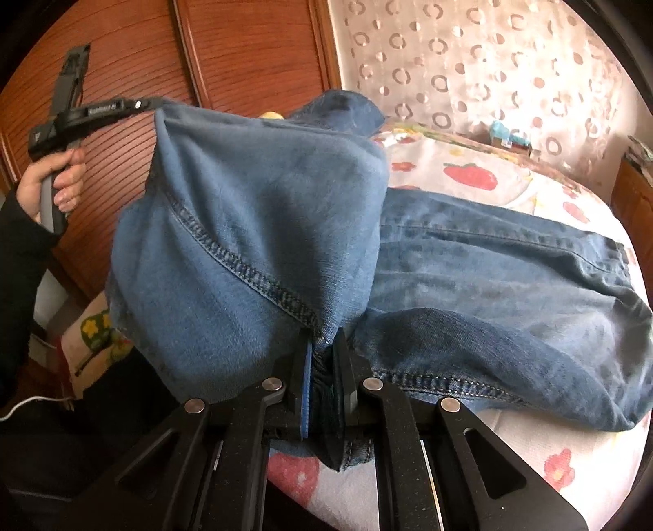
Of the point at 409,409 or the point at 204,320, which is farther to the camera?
the point at 204,320

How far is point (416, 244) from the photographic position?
7.17 inches

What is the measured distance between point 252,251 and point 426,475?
0.407 ft

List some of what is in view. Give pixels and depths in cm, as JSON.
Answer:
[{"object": "pants", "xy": [265, 213], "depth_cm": 14.2}, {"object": "sheet", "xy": [469, 176], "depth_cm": 26.8}, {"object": "legs", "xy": [510, 278], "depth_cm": 14.4}]

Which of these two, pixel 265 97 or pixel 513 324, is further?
pixel 265 97

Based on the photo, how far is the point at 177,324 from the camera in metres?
0.117

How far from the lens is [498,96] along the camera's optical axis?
1.109 m

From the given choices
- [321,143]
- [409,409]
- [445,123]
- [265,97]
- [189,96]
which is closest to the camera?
[409,409]

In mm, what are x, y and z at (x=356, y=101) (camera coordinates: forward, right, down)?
(372, 64, -300)

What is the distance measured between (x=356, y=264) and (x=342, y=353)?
50 millimetres

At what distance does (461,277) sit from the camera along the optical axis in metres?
0.153

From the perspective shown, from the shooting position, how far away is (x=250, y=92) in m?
0.768

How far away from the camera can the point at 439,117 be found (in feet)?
5.062

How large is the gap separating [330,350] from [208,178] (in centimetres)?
13.2

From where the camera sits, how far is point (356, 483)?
0.088m

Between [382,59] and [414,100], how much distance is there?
446mm

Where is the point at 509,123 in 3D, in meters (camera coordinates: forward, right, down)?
(1.198, 1.378, -1.066)

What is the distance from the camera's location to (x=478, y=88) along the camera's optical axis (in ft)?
3.842
